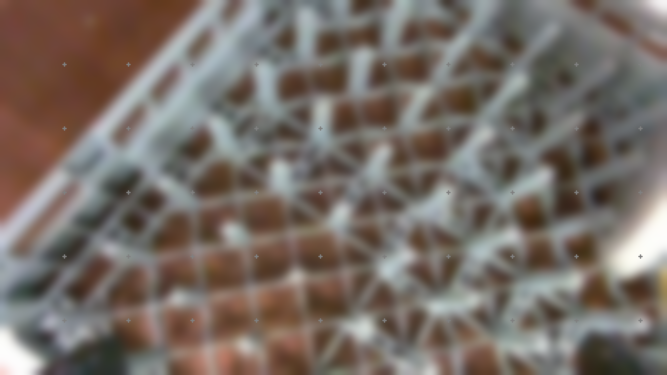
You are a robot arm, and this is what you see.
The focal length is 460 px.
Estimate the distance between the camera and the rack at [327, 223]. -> 379 millimeters, roughly.
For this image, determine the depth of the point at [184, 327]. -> Its depth is about 373 millimeters.
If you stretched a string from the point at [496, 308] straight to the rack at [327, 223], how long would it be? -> Approximately 160 millimeters.
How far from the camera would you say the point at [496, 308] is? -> About 381 millimeters.
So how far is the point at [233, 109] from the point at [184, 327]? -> Approximately 186 millimeters.
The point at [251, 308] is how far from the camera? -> Somewhere near 378 millimeters.
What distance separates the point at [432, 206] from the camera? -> Its depth is about 355 millimeters.
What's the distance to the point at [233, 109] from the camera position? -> It's roughly 409 millimeters from the lens.
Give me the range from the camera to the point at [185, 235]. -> Looks like 387 millimeters.
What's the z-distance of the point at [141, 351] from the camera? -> I'd say 365 millimeters.
